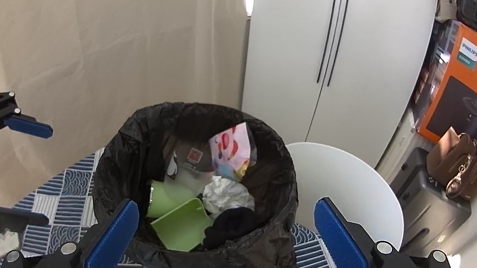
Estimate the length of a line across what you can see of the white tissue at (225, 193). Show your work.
Real size ≈ 7.1 cm
Edge pixels: (202, 196), (248, 191)
Size in the image = √((248 - 202)² + (196 - 191)²) = 46 px
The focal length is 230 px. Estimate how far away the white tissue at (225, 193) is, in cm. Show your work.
Depth = focal length · real size / size in the image = 230 · 7.1 / 46 = 35.5 cm
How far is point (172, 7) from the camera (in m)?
0.745
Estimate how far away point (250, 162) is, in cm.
32.7
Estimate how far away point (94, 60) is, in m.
0.595
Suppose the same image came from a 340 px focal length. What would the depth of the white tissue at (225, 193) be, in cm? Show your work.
Depth = focal length · real size / size in the image = 340 · 7.1 / 46 = 52.5 cm
